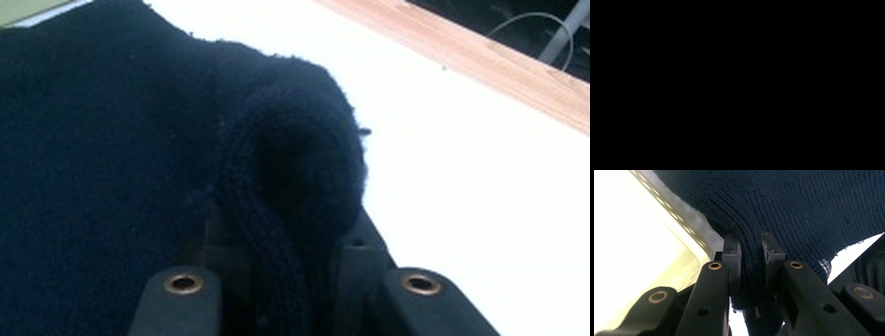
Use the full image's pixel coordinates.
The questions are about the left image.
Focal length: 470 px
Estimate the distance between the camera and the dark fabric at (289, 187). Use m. The dark fabric at (289, 187) sits 0.082 m from the camera.
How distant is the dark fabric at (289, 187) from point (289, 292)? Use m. Point (289, 292) and the dark fabric at (289, 187) sit about 0.018 m from each other.
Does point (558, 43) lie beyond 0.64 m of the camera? Yes
